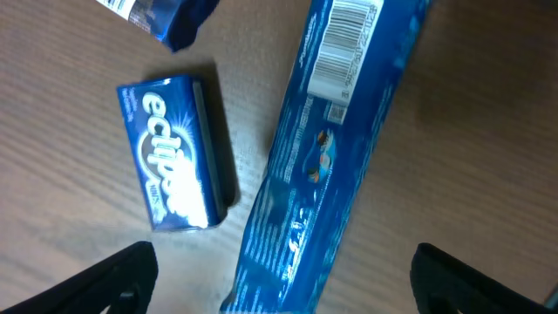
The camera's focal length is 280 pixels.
Which side should the blue wrapper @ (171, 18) be moved toward, right or left in this photo, to come in line with the gripper?
Right
Which direction, right or left, would a robot push the blue packet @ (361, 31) to get it to the blue wrapper?
Left
